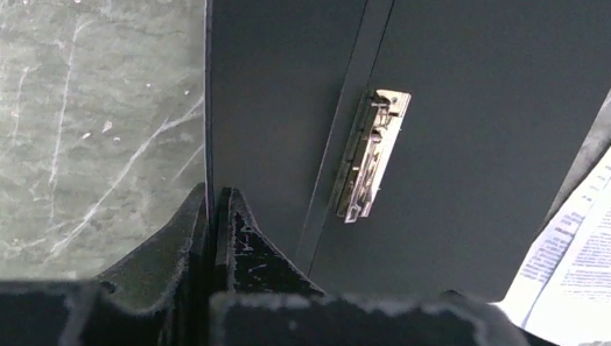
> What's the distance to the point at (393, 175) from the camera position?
Roughly 382 millimeters.
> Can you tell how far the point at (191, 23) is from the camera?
Roughly 268 millimeters.
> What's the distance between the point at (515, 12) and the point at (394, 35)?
Roughly 100 millimeters.
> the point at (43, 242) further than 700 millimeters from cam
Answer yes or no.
No.
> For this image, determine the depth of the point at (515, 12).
Roughly 365 millimeters.
